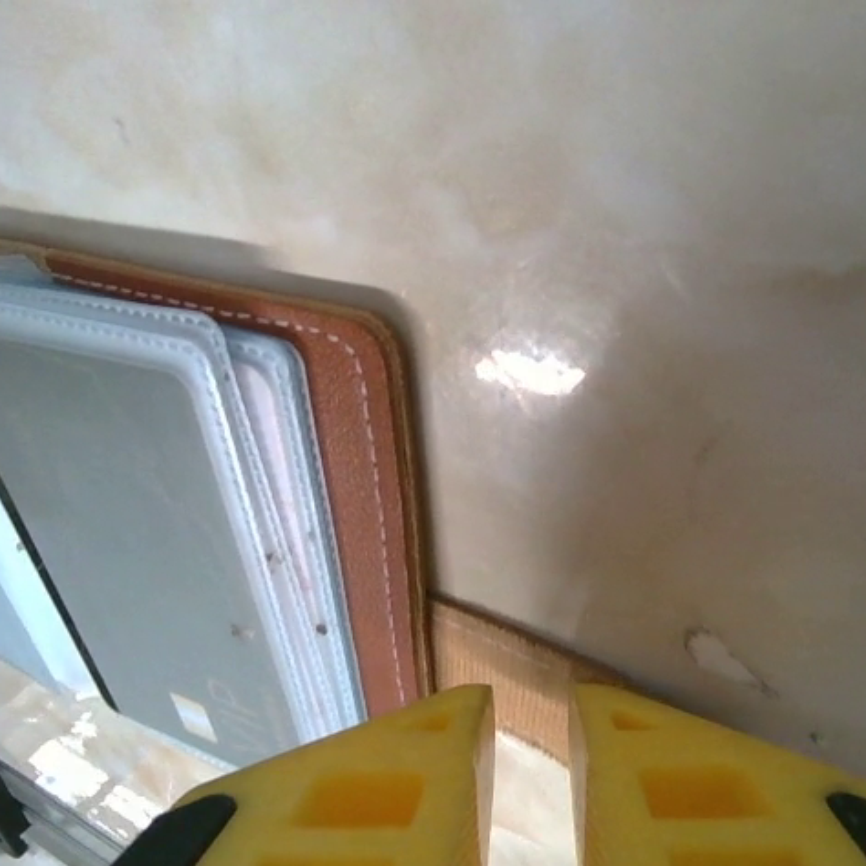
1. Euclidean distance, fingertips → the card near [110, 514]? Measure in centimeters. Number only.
7.0
